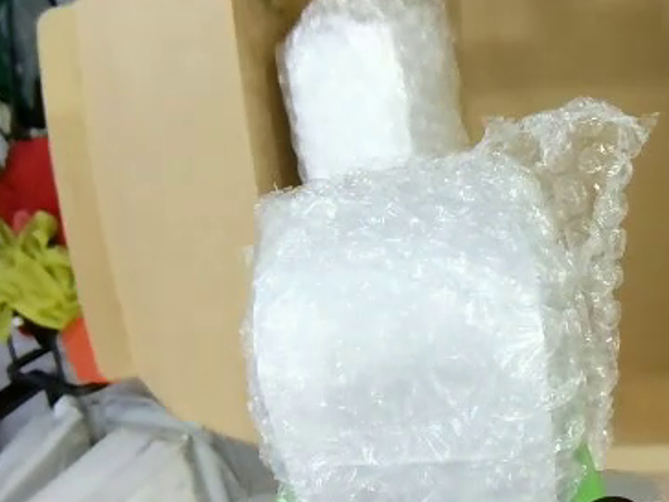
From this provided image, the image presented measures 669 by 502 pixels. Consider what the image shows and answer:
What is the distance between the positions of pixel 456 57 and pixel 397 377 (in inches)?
9.56

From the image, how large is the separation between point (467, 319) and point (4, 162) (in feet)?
4.943

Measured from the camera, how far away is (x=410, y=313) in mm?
96

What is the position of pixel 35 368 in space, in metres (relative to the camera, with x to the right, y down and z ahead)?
(-0.851, 0.323, 1.745)

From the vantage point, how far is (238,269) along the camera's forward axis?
29.2 centimetres

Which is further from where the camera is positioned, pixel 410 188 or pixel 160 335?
pixel 160 335

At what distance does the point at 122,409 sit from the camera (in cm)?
172.7

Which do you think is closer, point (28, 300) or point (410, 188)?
point (410, 188)

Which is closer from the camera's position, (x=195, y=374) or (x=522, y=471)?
(x=522, y=471)

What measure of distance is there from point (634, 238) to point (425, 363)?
0.244 meters

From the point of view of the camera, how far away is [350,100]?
0.255 m

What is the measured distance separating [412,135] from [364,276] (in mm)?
165

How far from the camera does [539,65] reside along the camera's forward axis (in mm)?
295

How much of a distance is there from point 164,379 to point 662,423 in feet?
0.869

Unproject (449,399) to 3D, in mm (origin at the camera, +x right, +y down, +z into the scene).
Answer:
(17, 22, 97)

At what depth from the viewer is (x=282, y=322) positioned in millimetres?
102

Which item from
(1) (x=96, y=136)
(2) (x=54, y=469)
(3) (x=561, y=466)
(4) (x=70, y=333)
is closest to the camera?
(3) (x=561, y=466)

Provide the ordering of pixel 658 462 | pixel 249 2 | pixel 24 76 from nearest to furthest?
pixel 658 462 < pixel 249 2 < pixel 24 76

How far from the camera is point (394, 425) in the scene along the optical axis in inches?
3.96

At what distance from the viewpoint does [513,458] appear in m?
0.098

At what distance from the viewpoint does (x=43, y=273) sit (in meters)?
1.364

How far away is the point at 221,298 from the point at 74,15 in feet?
0.678

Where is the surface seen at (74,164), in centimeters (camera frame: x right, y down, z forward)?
(-16.1, -5.2, 38.9)
